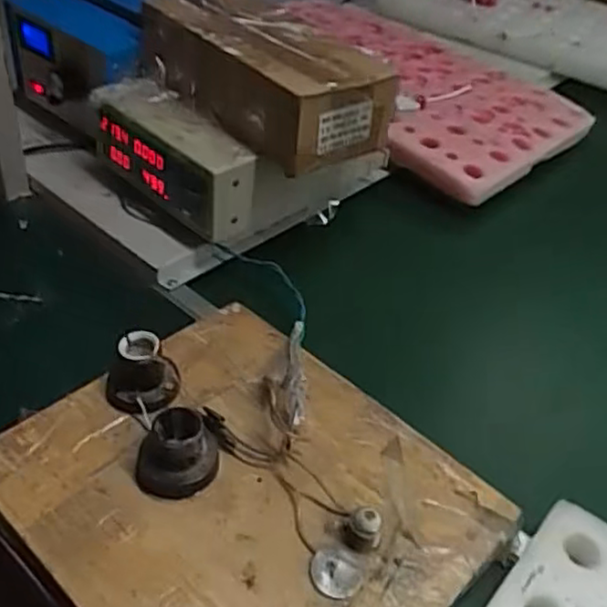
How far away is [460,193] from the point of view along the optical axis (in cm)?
86.1

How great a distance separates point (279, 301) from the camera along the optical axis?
0.707m

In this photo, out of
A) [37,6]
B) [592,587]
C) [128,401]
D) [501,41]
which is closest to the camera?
[592,587]

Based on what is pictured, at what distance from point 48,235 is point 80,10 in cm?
28.8

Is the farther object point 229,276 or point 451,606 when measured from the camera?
point 229,276

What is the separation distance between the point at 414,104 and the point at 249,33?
0.331m

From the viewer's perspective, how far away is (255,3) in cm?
73.7

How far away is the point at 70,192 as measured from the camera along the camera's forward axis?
78.3 centimetres

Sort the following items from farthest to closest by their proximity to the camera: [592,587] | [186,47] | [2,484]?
[186,47] > [2,484] > [592,587]

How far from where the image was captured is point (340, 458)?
536mm

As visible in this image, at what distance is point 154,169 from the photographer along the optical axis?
2.369ft

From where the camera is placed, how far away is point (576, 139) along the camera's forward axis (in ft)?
3.355

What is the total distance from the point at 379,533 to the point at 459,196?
507mm

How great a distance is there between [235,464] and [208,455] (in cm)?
2.4

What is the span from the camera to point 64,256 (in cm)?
72.6

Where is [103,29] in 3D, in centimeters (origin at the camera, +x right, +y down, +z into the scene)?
(-23.3, -32.0, 78.9)

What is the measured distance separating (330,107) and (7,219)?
0.396 meters

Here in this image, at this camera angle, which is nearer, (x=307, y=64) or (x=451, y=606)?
(x=451, y=606)

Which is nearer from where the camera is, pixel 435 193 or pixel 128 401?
pixel 128 401

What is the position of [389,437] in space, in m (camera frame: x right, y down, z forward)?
(0.071, 0.112, 0.559)

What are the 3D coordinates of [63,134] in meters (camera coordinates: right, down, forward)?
(-0.303, -0.213, 0.853)

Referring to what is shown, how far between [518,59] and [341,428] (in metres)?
0.991

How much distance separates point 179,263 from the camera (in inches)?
29.00
